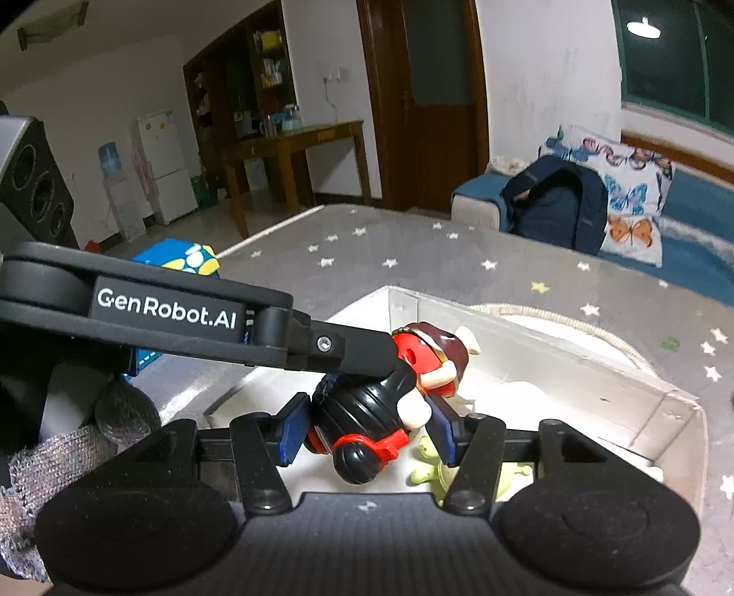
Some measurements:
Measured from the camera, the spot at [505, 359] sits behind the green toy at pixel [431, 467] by 36 mm.
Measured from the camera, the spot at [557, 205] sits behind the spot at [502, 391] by 830 mm.
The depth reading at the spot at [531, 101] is 1420 mm.
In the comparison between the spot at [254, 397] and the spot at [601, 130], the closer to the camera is the spot at [254, 397].
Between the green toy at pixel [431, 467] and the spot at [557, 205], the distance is 1169 mm.
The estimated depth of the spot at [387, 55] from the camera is 1839 mm.
